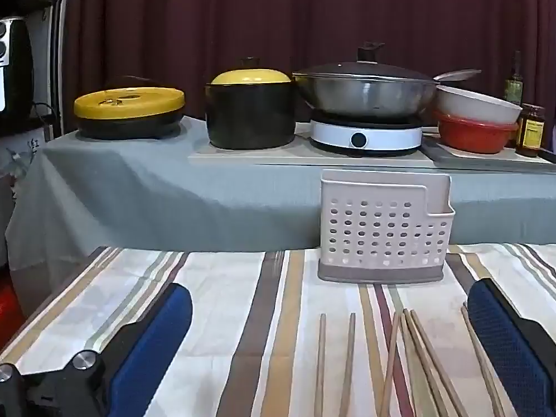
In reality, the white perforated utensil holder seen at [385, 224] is 18 cm wide.
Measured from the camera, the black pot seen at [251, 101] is 69 cm away.
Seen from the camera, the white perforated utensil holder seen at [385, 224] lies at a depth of 44 cm.
